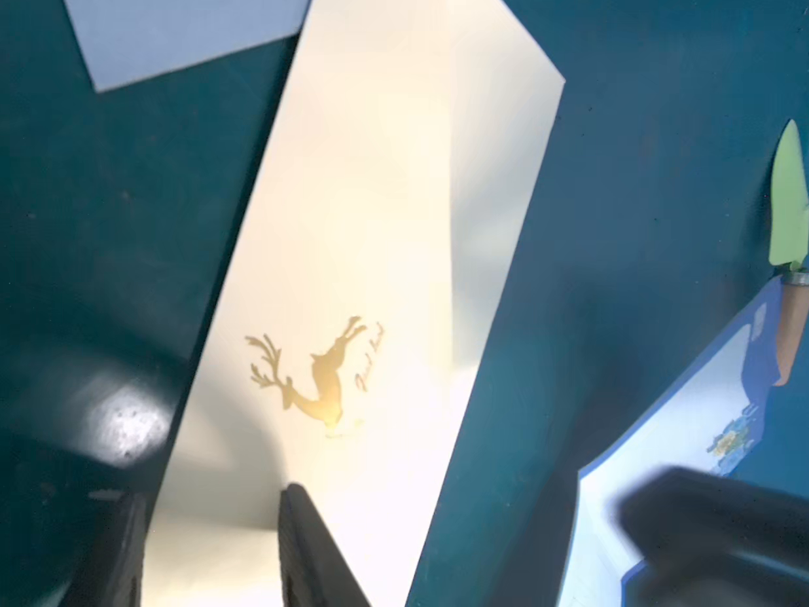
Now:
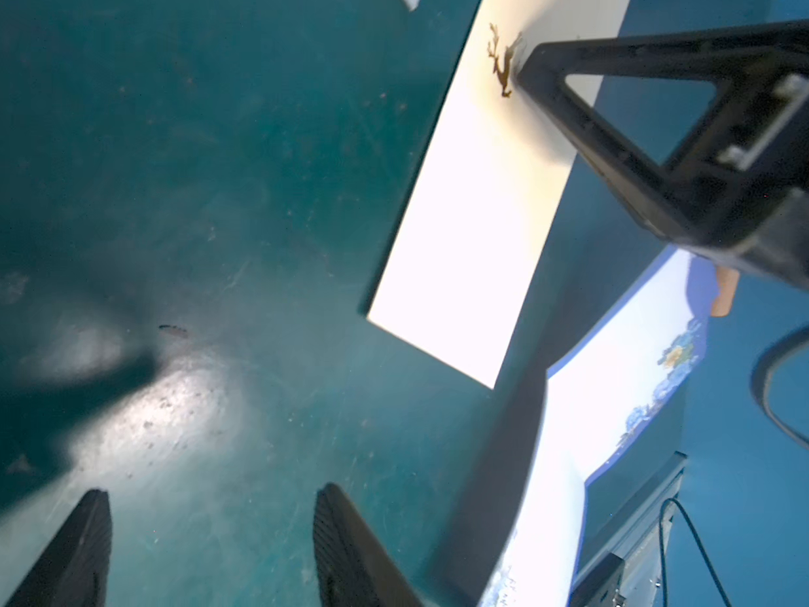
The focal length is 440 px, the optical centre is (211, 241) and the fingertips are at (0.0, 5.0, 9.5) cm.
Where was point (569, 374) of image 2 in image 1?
[603, 472]
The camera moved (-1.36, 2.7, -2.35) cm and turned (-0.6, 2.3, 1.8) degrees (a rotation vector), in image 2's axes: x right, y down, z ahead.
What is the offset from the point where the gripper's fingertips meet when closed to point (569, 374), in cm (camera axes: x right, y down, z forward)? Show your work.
In image 1: (603, 472)
Lens distortion: small
With the camera's turn undone = (603, 472) rotated by (0.6, -2.3, -1.8) degrees = (577, 447)
Disparity in y = 447 - 374 = 73 px
Pixels from centre = 447 - 241 = 206 px
Depth = (focal length * move down - pixels from centre * move ahead) / disparity = (440 * 2.7 - 206 * (-2.35)) / 73 = (1188 - (-484.1)) / 73 = 1672.1 / 73 = 22.9 cm
Right of the camera ~ 18.7 cm
Down from the camera ~ 6.4 cm
Offset = (right, down, depth) - fingertips = (18.7, 6.4, 22.9) - (0.0, 5.0, 9.5) = (18.7, 1.4, 13.4) cm
Between the fingers? no
